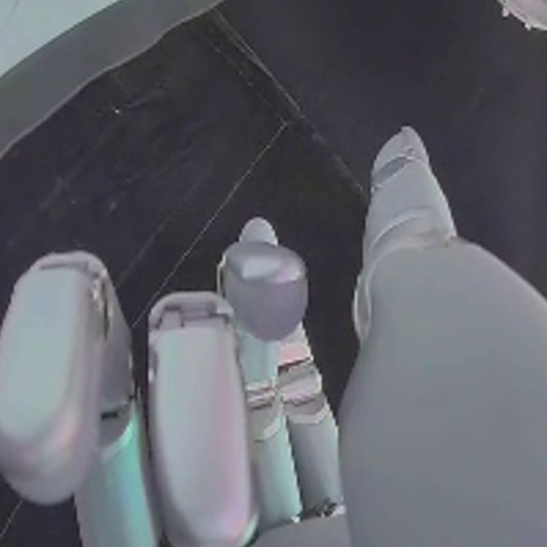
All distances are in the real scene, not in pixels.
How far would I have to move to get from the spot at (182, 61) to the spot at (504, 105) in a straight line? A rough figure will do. Approx. 0.84 metres.
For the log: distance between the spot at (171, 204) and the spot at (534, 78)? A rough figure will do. Approx. 0.96 metres.
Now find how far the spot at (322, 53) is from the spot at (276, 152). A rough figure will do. Approx. 0.24 metres.
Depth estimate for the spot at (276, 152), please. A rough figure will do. Approx. 0.91 metres.
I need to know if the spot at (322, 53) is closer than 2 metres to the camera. Yes.
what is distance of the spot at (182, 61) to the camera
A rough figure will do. Approx. 0.86 metres.
